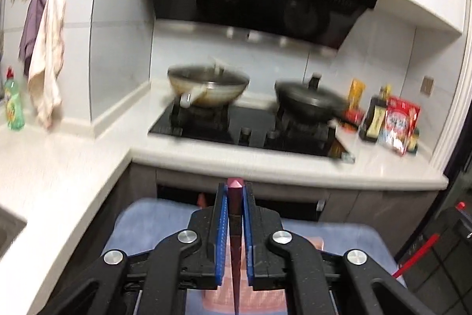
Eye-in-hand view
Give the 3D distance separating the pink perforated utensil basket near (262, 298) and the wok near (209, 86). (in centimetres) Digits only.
65.8
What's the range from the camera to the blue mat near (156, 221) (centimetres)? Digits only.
51.8
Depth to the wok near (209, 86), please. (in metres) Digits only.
0.814
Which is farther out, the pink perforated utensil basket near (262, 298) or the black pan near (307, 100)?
black pan
